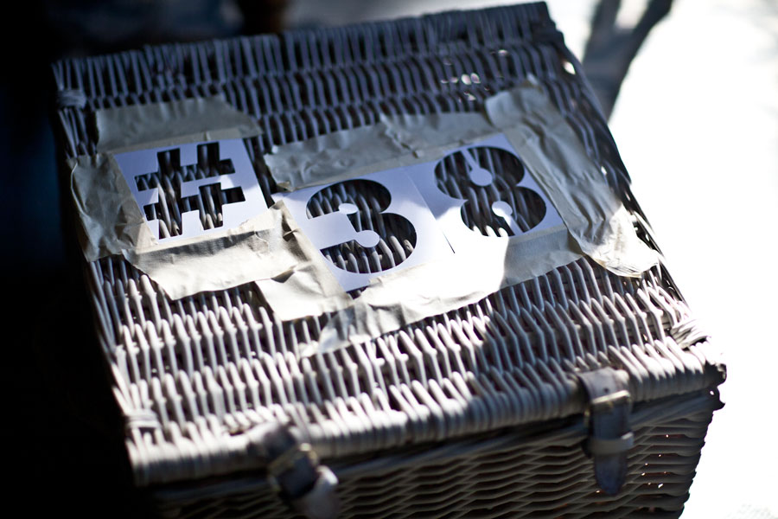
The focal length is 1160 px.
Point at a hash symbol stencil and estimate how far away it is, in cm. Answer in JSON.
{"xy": [194, 188], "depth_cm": 87.2}
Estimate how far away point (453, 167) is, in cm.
90.6
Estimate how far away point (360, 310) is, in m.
0.809
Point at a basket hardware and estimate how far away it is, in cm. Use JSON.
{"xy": [608, 426], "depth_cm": 76.8}
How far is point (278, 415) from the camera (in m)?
0.756
